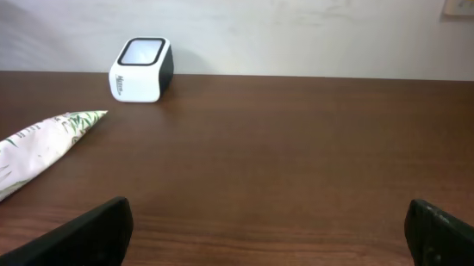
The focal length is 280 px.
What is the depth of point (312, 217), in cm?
29.8
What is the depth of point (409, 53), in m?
0.597
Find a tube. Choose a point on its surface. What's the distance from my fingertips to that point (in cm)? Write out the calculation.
Where the fingertips would meet: pixel (266, 212), depth ≈ 9.5 cm
Tube: pixel (37, 150), depth ≈ 34.5 cm
Ahead = object depth − fingertip depth = 34.5 − 9.5 = 25.0 cm
Right of the fingertips ≈ -28.6 cm
Down from the fingertips ≈ 1.5 cm
Straight-line distance = √(ahead² + right² + down²) = √(25.0² + (-28.6)² + 1.5²) = 38.0 cm
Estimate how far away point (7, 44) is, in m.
0.619
